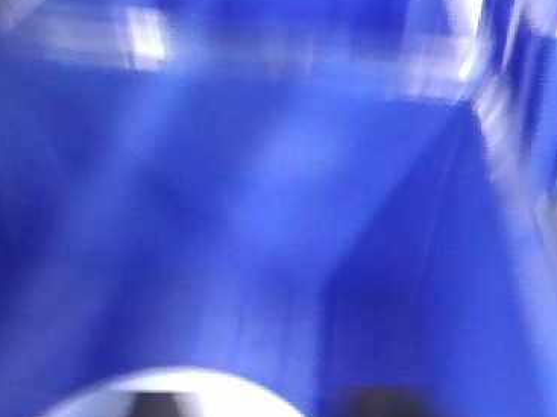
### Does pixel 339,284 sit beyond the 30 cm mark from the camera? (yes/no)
yes

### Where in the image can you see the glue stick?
The camera can't see the glue stick from here.

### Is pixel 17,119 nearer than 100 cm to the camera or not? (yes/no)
yes

